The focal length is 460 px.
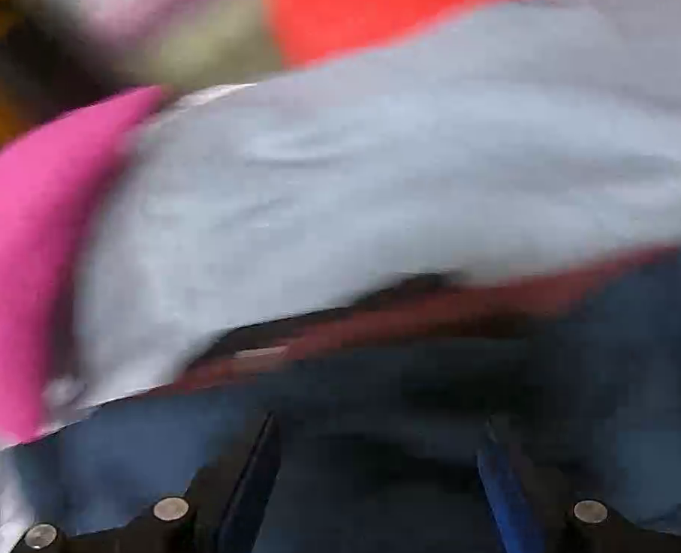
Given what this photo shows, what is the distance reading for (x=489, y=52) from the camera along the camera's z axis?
0.326 m

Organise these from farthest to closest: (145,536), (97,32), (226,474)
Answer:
(97,32) → (226,474) → (145,536)

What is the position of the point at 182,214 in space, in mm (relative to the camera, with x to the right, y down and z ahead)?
(-140, -56, 391)

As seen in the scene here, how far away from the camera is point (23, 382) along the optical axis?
1.158 feet

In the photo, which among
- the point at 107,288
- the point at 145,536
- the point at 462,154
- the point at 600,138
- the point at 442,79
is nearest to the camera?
the point at 145,536

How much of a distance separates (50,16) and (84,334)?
2.083ft

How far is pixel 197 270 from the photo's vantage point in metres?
0.379

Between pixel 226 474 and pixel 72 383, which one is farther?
pixel 72 383

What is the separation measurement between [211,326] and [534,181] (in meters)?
0.249

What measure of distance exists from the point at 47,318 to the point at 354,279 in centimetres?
31.3

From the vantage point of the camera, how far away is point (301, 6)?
0.490 m

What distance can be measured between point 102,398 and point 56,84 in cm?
65.6

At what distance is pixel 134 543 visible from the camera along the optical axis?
0.061 meters

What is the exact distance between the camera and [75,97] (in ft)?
2.402

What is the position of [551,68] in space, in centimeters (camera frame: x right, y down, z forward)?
(14.6, -14.9, 27.8)

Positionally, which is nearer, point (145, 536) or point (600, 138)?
point (145, 536)

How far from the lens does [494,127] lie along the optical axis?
10.86 inches

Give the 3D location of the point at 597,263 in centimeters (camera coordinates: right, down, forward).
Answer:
(11.8, -0.7, 19.0)

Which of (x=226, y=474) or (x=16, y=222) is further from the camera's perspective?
(x=16, y=222)

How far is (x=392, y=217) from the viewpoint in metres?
0.290

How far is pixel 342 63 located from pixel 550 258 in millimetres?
319

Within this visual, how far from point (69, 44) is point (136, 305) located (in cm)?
63.5

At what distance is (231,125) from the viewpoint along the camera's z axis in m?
0.418
